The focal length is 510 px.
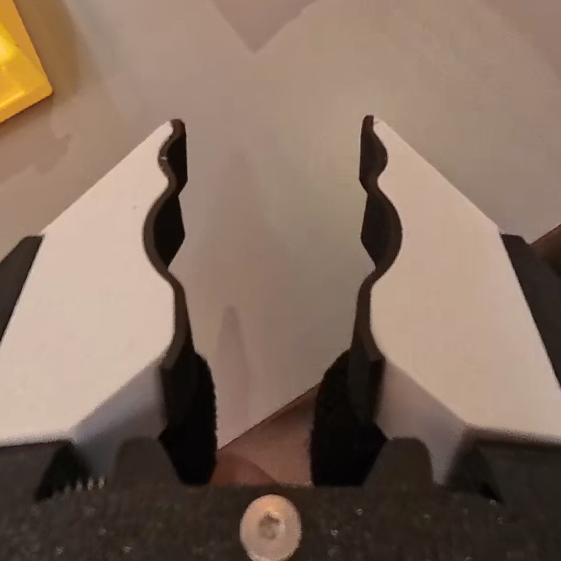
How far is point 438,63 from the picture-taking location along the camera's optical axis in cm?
22.2

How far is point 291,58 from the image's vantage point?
9.25 inches

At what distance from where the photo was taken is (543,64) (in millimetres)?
214

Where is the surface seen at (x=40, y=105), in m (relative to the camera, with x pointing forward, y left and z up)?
(0.253, 0.127, 0.095)

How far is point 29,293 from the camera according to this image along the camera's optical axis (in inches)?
3.26

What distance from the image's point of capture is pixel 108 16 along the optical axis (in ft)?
0.848

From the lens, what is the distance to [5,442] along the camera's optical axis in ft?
0.218

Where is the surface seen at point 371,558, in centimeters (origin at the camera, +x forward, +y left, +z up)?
(5.4, -0.9, -2.5)

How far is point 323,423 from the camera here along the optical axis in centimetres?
20.6

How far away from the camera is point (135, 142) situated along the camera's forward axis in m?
0.240

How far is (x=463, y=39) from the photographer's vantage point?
0.730ft
